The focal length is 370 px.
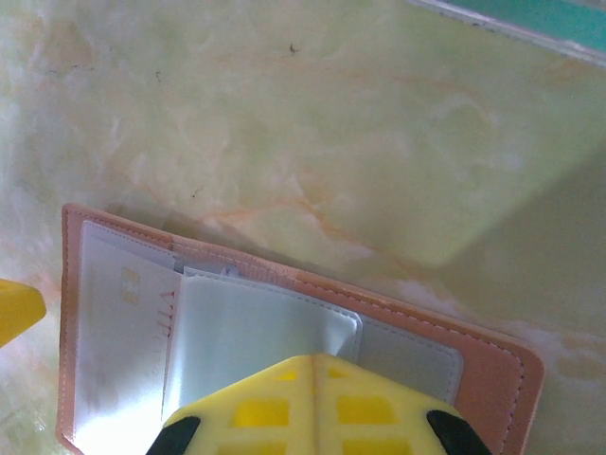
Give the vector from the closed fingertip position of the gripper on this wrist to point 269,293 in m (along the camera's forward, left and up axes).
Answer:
(0.006, 0.011, 0.019)

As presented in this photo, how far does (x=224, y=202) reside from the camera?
4.44 inches

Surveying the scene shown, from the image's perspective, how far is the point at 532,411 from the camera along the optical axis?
2.95 inches

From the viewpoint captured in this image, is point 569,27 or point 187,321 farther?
point 187,321

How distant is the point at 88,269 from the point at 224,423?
9.9 cm

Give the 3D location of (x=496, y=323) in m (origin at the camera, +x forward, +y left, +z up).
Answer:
(0.078, -0.041, -0.020)

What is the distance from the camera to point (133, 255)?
122mm

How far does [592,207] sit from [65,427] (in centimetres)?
19.3

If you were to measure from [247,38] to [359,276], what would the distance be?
0.073 meters

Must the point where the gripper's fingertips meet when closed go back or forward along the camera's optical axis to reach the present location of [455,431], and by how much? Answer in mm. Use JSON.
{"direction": "back", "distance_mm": 36}

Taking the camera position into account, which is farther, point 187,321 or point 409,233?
point 187,321

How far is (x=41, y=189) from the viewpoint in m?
0.167

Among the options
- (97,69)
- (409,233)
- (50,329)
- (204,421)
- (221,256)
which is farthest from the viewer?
(50,329)

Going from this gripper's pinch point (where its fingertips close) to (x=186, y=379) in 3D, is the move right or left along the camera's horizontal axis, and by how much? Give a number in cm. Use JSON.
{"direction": "left", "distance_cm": 3.9}

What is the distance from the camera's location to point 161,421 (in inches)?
4.83

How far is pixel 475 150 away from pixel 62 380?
0.565ft

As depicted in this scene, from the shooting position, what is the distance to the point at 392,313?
0.290 feet

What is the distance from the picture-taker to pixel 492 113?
75 millimetres

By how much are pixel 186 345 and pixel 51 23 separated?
14.5cm

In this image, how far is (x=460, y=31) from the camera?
0.077m

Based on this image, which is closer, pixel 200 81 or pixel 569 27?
pixel 569 27

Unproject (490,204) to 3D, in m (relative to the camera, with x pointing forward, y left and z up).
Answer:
(0.077, -0.039, 0.005)

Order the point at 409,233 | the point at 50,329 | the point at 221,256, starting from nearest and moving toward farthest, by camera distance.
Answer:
the point at 409,233, the point at 221,256, the point at 50,329

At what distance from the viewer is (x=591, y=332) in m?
0.070

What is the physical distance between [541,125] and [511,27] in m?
0.020

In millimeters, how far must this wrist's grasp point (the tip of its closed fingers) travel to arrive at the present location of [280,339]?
12

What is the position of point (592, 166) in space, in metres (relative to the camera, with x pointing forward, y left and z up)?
(0.068, -0.053, 0.011)
